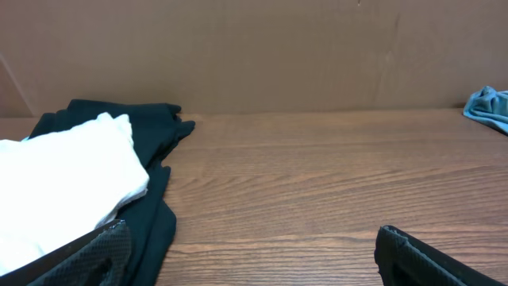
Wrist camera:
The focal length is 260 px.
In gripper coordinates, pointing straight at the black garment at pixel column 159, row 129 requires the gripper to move down.
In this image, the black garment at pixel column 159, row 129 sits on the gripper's left.
